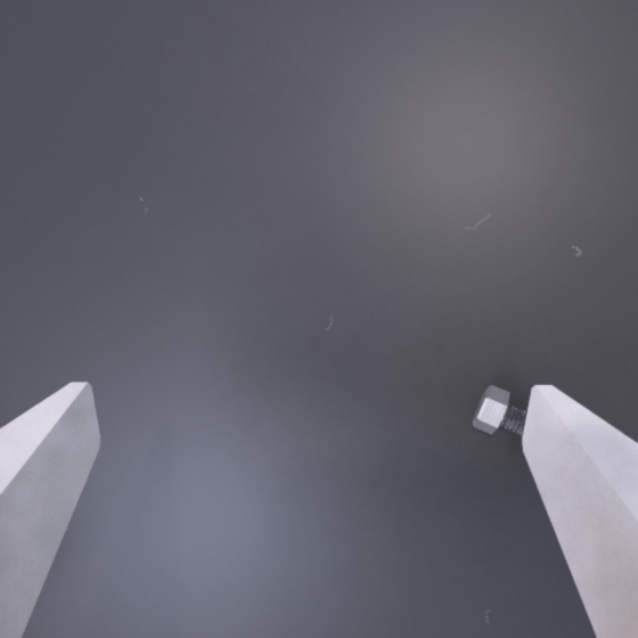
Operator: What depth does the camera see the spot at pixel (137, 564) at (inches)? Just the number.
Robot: 6.7
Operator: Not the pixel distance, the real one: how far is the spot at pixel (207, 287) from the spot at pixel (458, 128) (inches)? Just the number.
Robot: 2.9
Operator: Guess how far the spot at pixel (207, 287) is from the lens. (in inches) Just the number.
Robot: 6.5
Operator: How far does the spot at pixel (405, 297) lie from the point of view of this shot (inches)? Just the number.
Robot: 6.1
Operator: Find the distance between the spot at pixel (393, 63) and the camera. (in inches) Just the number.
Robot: 6.1
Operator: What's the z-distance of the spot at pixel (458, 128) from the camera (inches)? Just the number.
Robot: 6.0
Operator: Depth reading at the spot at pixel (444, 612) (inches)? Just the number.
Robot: 6.1
